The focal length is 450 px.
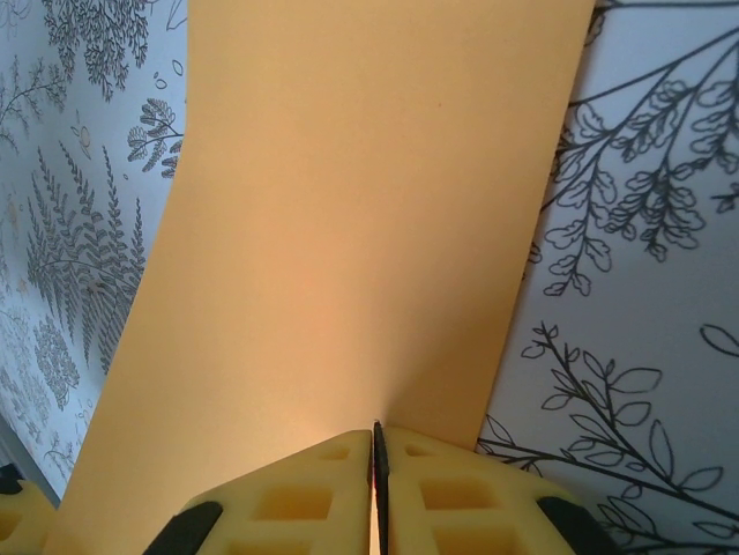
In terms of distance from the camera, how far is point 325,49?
0.084 metres

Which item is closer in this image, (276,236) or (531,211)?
(531,211)

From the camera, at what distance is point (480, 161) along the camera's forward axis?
0.069 metres

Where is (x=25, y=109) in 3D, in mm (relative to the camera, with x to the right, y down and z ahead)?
(-157, -76, 201)

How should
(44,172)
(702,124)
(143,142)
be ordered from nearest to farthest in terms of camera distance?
(702,124) < (143,142) < (44,172)

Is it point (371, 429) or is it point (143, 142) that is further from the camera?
point (143, 142)

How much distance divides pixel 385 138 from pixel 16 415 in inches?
16.05

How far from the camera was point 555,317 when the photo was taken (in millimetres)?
67

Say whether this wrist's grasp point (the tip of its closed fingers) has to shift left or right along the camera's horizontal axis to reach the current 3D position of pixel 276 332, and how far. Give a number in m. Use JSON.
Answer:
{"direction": "left", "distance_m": 0.024}

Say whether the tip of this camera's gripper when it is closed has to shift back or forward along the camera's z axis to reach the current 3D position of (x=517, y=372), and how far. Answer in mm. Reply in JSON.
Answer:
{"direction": "back", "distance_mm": 21}

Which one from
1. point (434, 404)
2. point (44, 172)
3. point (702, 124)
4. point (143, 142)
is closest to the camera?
point (702, 124)

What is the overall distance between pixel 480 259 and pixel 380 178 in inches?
0.93

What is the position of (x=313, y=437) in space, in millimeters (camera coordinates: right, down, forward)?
(-14, 37, 105)

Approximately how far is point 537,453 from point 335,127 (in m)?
0.068

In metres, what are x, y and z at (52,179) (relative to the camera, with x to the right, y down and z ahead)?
(-0.141, -0.043, 0.196)

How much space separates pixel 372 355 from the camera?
90 millimetres

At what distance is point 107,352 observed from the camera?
7.52 inches

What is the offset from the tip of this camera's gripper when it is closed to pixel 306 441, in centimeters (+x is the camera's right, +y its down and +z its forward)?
(-1.7, 0.3, 1.4)

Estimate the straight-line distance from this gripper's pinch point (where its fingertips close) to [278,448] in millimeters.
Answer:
33

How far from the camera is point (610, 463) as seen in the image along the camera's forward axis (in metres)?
0.066

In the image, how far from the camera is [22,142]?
214 mm

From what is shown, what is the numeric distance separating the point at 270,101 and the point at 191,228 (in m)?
0.045

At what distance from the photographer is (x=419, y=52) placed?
72 millimetres

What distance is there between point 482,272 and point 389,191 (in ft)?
0.072

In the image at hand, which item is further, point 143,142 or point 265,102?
point 143,142

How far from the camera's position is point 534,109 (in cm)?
6.3
